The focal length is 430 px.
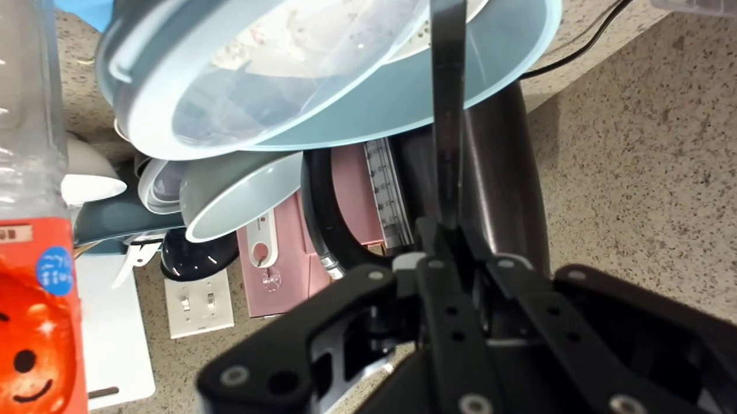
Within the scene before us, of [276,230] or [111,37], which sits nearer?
[111,37]

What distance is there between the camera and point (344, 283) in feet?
0.383

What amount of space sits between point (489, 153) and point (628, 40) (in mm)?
259

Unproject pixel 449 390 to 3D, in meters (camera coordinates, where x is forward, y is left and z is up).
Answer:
(0.073, -0.014, -0.031)

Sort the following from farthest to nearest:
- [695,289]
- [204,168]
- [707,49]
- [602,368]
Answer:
[695,289] > [707,49] > [204,168] > [602,368]

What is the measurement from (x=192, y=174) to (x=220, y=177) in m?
0.036

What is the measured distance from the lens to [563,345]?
8.7 centimetres

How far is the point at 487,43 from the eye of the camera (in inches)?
10.06

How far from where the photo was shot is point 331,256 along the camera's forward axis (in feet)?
1.053

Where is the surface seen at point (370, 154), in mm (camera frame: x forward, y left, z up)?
(370, -2, 45)

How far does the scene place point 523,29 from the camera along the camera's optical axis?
8.63 inches

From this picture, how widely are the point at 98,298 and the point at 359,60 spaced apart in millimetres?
690

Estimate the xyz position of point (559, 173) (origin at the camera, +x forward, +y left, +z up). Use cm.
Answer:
(63.3, -28.3, 5.0)

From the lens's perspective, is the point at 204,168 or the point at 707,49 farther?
the point at 707,49

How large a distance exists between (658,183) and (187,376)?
2.680 feet

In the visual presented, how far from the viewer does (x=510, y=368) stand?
0.089 metres

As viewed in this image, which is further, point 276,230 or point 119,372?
point 119,372

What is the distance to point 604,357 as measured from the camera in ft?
0.270

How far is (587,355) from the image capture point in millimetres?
83

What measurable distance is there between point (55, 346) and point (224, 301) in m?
0.704

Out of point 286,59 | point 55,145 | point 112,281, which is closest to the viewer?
point 55,145

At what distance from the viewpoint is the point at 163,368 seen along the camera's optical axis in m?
0.806

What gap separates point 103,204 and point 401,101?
1.343ft
